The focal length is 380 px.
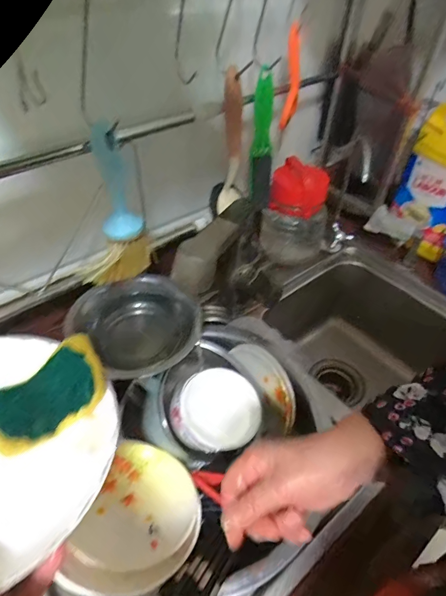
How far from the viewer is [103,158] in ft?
1.38

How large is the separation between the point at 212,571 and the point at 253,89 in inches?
23.72

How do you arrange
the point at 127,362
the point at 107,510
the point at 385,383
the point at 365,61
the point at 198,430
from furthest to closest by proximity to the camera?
the point at 385,383
the point at 365,61
the point at 127,362
the point at 198,430
the point at 107,510

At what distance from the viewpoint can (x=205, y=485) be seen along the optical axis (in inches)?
18.55

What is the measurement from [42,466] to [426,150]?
757 millimetres

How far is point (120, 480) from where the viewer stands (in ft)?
1.52

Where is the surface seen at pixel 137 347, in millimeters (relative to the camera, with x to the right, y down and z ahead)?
(-133, 78, 589)

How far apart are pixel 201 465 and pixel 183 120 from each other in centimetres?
45.4

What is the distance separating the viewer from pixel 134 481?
1.539 ft

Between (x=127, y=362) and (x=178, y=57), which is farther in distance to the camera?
(x=127, y=362)

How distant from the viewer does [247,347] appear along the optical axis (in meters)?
0.57

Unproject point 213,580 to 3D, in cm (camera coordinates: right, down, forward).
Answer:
(-1.0, 27.9, 37.5)

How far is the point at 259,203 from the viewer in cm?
67.3

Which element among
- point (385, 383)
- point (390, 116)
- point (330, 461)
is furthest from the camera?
point (385, 383)

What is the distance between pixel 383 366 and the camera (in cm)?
79.0

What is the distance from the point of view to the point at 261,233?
71.5cm

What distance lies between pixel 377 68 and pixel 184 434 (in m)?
0.65

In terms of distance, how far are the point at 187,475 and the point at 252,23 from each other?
595 millimetres

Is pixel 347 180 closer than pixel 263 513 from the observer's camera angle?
No

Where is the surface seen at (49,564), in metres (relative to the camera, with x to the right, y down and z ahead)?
(-0.109, 0.167, 0.238)

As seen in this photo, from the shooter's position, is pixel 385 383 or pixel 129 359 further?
pixel 385 383

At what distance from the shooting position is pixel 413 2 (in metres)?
0.53

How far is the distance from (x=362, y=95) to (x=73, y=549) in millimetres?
827
